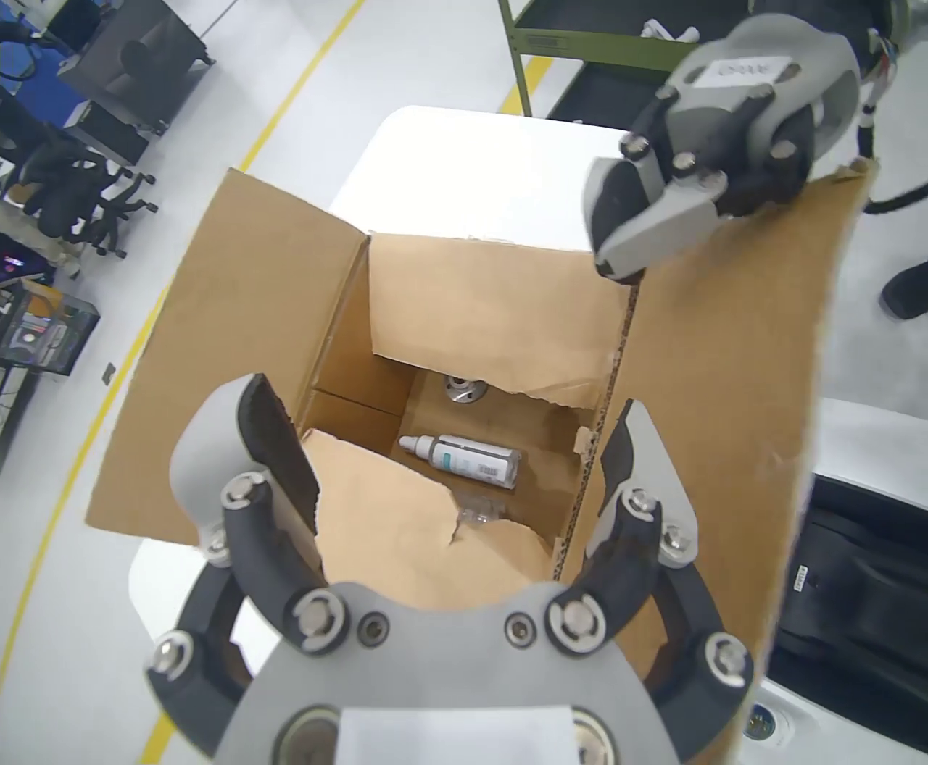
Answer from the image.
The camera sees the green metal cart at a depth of 0.681 m.
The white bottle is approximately 0.040 m in width.
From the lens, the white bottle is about 0.369 m away.
